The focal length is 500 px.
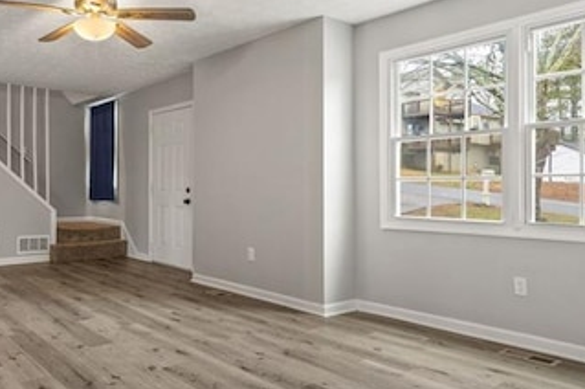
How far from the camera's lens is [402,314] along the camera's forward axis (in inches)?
171

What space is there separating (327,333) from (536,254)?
1454 millimetres

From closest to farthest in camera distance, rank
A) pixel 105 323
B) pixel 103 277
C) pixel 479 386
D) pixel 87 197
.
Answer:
pixel 479 386 < pixel 105 323 < pixel 103 277 < pixel 87 197

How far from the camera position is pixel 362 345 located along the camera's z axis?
11.8 feet

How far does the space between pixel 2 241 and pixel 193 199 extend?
108 inches

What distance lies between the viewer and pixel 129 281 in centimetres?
537

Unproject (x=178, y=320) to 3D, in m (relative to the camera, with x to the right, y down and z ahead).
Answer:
(-0.92, 1.00, 3.92)

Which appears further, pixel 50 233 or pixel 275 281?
pixel 50 233

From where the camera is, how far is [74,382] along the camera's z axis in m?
2.55

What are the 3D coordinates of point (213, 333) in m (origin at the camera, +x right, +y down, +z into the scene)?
(-0.59, 1.01, 3.65)

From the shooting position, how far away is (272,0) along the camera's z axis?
12.7ft

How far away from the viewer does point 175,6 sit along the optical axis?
3797 millimetres

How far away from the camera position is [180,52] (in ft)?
16.7

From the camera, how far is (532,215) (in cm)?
377

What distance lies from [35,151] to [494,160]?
618 cm

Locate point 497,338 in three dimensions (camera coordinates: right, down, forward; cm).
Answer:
(134, 98, 386)

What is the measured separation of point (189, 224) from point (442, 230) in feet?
10.5

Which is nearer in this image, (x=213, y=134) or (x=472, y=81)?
(x=472, y=81)

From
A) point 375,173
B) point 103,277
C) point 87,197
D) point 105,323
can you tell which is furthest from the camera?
point 87,197

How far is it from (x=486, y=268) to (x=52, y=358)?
3.01 meters

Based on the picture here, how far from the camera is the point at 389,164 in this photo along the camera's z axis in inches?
175

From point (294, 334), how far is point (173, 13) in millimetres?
2385

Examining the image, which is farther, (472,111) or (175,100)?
(175,100)
